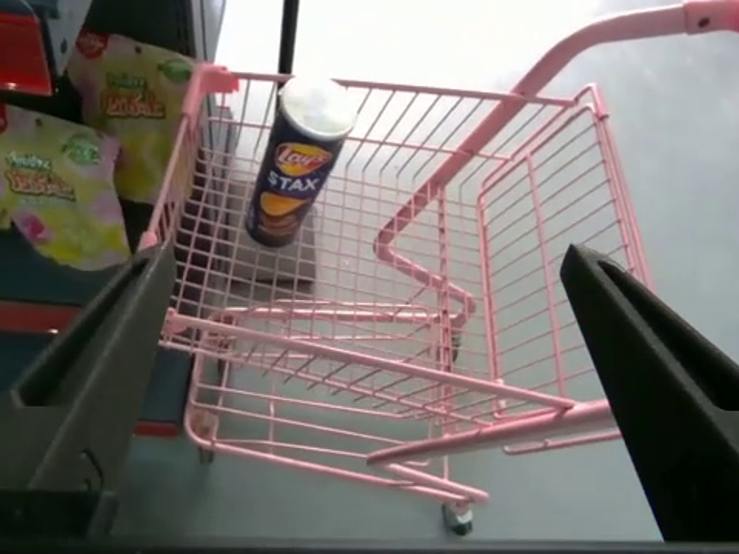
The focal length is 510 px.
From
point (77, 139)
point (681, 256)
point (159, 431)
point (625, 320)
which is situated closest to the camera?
point (625, 320)

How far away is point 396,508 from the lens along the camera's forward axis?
1.068m

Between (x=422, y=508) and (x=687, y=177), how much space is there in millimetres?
1484

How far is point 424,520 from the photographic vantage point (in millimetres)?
1071

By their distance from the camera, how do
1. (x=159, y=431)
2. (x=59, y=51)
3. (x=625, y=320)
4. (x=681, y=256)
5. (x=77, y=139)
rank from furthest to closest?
(x=681, y=256)
(x=159, y=431)
(x=77, y=139)
(x=59, y=51)
(x=625, y=320)

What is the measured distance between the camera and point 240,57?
1564 millimetres

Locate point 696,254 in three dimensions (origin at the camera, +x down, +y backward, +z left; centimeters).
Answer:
(-7.0, -168.7, -102.3)

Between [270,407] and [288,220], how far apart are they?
0.554 m

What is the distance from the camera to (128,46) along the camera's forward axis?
561 mm

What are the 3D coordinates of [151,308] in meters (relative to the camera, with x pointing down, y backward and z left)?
(0.007, -0.104, 0.046)

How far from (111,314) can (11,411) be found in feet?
0.083

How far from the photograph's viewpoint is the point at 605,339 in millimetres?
108

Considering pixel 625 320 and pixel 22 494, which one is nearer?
pixel 22 494

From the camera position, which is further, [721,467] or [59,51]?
[59,51]

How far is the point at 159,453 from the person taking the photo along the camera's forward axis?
1.001 meters

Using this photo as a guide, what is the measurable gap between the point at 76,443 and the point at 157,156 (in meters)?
0.620

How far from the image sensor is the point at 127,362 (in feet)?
0.303

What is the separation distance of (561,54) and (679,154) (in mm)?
1570

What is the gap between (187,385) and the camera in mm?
955

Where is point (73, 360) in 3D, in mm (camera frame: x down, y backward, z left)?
(14, -82, 50)

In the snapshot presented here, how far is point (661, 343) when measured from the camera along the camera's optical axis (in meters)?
0.093

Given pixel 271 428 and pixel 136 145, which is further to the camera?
pixel 271 428

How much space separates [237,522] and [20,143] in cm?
79.9
